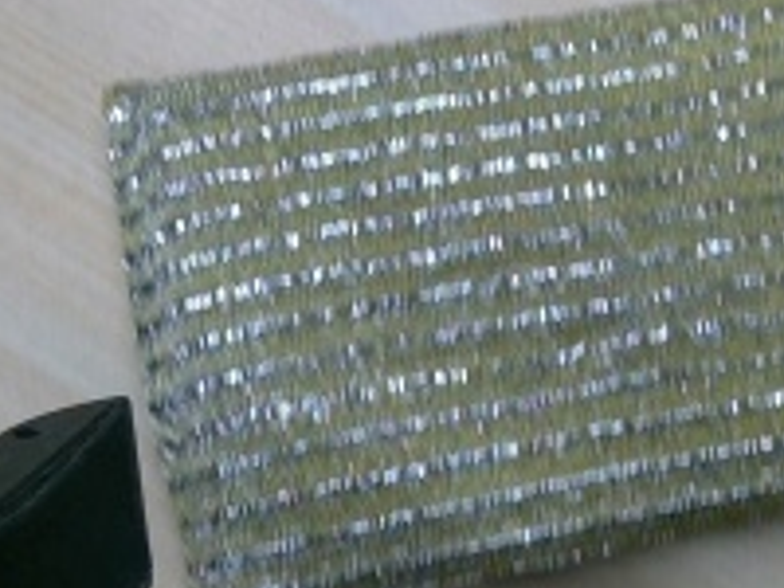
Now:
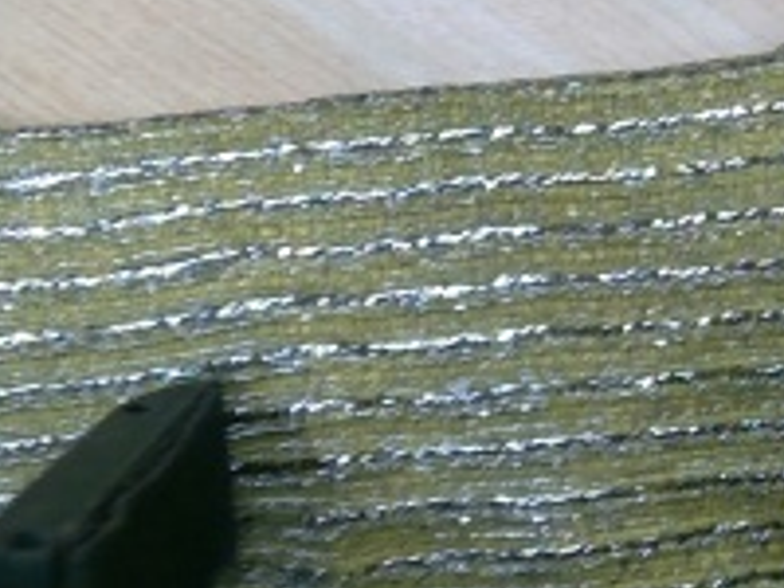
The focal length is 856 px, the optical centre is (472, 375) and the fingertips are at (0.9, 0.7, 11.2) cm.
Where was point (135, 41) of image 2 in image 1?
[218, 36]
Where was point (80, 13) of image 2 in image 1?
[176, 18]
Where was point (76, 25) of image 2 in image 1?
[173, 26]
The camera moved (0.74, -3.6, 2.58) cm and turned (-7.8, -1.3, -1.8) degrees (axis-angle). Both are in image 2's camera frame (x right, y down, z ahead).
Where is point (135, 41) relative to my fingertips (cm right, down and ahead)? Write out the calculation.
Same point in image 1: (218, 36)
Lens distortion: small
Corrected for the turn = (218, 36) rotated by (7.8, 1.3, 1.8) degrees = (236, -113)
Disparity in y = -113 - 41 = -154 px
Pixels from centre = -113 - 375 = -488 px
Depth = (focal length * move down - pixels from centre * move ahead) / disparity = (856 * (-3.6) - (-488) * 2.58) / (-154) = (-3081.6 - (-1259.04)) / (-154) = -1822.56 / (-154) = 11.8 cm
Right of the camera = (x - centre x) * depth / focal length = (135 - 472) * 11.8 / 856 = -4.6 cm
Down from the camera = (y - centre y) * depth / focal length = (41 - 375) * 11.8 / 856 = -4.6 cm
Offset = (right, down, depth) - fingertips = (-4.6, -4.6, 11.8) - (0.9, 0.7, 11.2) = (-5.5, -5.3, 0.6) cm
If I closed now, would that point be between the fingertips? no
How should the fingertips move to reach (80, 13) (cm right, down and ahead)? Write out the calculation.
Same point in image 1: (176, 18)
Lens distortion: small
Corrected for the turn = (176, 18) rotated by (7.8, 1.3, 1.8) degrees = (191, -134)
Disparity in y = -134 - 13 = -147 px
Pixels from centre = -134 - 375 = -509 px
Depth = (focal length * move down - pixels from centre * move ahead) / disparity = (856 * (-3.6) - (-509) * 2.58) / (-147) = (-3081.6 - (-1313.22)) / (-147) = -1768.38 / (-147) = 12.0 cm
Right of the camera = (x - centre x) * depth / focal length = (80 - 472) * 12.0 / 856 = -5.5 cm
Down from the camera = (y - centre y) * depth / focal length = (13 - 375) * 12.0 / 856 = -5.1 cm
Offset = (right, down, depth) - fingertips = (-5.5, -5.1, 12.0) - (0.9, 0.7, 11.2) = (-6.4, -5.8, 0.8) cm
If I closed now, would that point be between the fingertips? no
